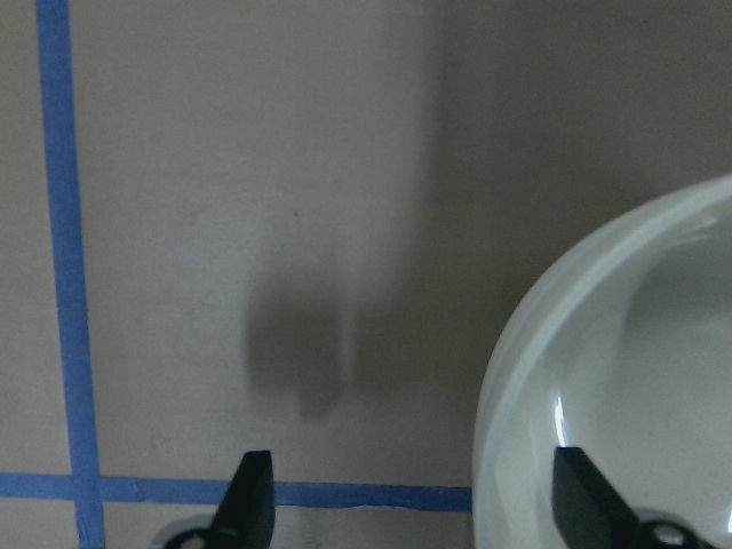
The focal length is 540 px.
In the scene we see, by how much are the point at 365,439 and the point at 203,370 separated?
0.221 ft

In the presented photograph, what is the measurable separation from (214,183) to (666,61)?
158 millimetres

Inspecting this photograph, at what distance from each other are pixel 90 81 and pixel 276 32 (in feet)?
0.208

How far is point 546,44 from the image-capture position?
0.575 ft

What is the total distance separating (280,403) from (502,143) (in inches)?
4.93

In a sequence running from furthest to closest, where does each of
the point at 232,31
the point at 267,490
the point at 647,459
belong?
the point at 647,459 > the point at 232,31 > the point at 267,490

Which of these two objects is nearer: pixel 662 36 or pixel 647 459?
pixel 662 36

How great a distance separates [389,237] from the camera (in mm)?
189

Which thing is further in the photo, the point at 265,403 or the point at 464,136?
the point at 265,403

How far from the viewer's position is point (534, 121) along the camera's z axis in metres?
0.181

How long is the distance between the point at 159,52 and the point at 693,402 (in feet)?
0.735

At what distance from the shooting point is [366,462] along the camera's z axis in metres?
0.210

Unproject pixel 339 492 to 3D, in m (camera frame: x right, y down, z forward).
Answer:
(-0.015, 0.088, 0.214)

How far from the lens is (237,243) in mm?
190

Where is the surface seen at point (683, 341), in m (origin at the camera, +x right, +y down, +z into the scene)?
(0.111, 0.025, 0.193)

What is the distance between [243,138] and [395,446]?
0.419ft

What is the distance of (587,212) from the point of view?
0.620 feet

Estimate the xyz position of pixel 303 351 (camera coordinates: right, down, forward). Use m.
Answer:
(-0.027, 0.029, 0.200)

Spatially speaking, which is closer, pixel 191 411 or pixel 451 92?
pixel 451 92

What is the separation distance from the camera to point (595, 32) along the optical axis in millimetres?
175

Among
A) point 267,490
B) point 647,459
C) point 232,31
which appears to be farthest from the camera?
point 647,459

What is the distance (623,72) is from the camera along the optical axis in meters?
0.178

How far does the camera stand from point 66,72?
6.88 inches
